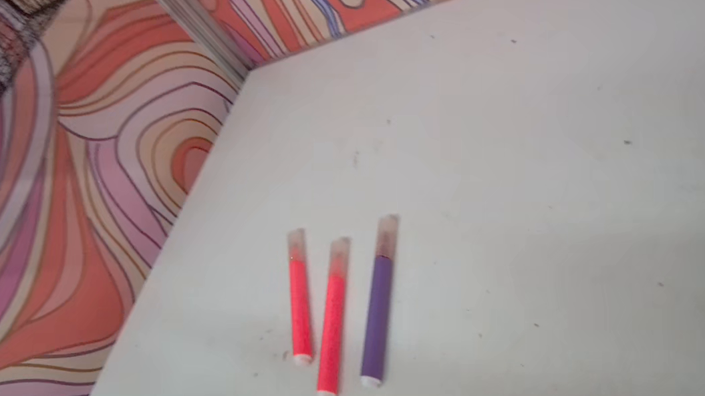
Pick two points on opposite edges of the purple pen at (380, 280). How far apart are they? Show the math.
Actual span ≈ 14.0 cm
Endpoints: (371, 386), (387, 215)
Span in the image = sqrt((387 - 371)^2 + (386 - 215)^2) = 172 px
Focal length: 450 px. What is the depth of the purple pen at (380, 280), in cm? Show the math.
Distance from the camera = focal length * actual span / span in the image = 450 * 14.0 / 172 = 36.6 cm
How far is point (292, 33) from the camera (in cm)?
71.0
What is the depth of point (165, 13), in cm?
71.3
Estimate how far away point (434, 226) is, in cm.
37.1
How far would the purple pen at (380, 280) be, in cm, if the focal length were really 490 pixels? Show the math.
Distance from the camera = focal length * actual span / span in the image = 490 * 14.0 / 172 = 39.9 cm
